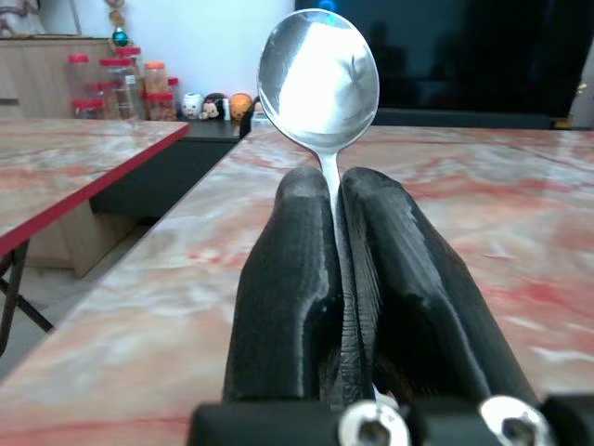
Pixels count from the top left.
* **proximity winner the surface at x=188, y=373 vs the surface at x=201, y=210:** the surface at x=188, y=373
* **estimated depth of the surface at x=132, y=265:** 33.0 centimeters
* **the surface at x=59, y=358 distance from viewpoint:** 22.8 centimeters
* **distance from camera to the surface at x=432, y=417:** 6.8 centimeters
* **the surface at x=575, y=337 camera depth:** 24.6 centimeters
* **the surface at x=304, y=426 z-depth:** 6.6 centimeters
